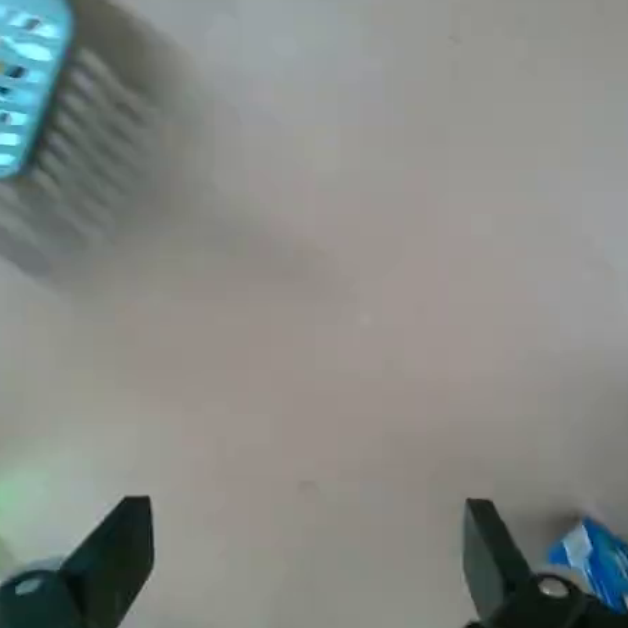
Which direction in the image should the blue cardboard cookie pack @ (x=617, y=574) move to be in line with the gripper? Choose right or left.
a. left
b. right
a. left
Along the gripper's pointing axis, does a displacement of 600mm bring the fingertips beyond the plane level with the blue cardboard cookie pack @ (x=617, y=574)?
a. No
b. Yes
b. Yes
